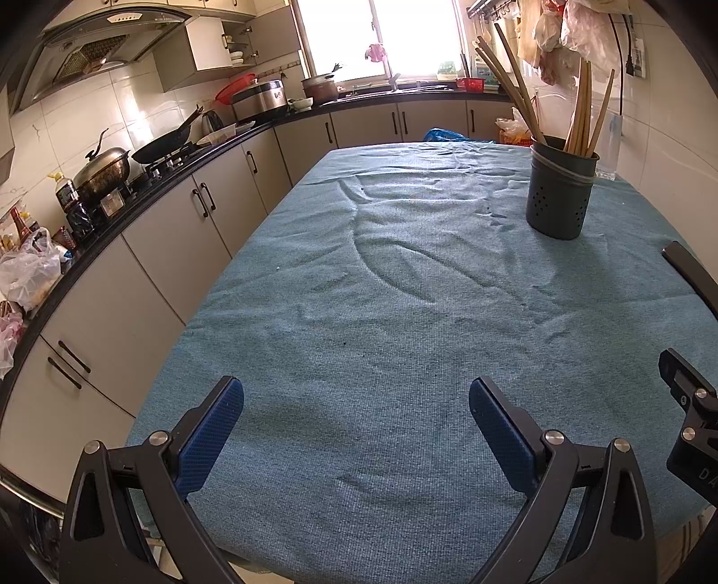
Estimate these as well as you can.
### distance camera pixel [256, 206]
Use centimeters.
Approx. 128.1 cm

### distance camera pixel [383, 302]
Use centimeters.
Approx. 22.1 cm

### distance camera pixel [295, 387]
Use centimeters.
Approx. 17.5 cm

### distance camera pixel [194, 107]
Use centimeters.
Approx. 126.9 cm

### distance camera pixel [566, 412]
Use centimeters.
Approx. 12.5 cm

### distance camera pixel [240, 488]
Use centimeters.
Approx. 12.6 cm

